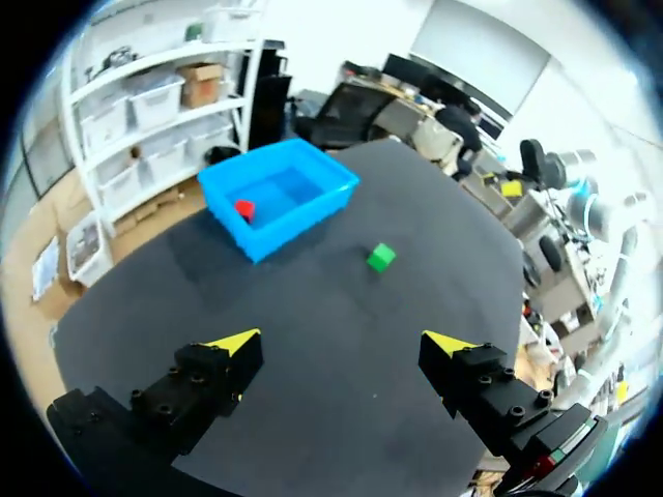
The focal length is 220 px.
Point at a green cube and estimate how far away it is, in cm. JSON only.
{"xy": [383, 256], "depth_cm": 34.4}
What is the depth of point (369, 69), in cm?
188.0
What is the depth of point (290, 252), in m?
0.328
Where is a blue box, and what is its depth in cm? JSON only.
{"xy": [295, 185], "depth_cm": 41.8}
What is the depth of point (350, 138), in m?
1.324
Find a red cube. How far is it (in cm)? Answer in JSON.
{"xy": [244, 207], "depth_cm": 30.9}
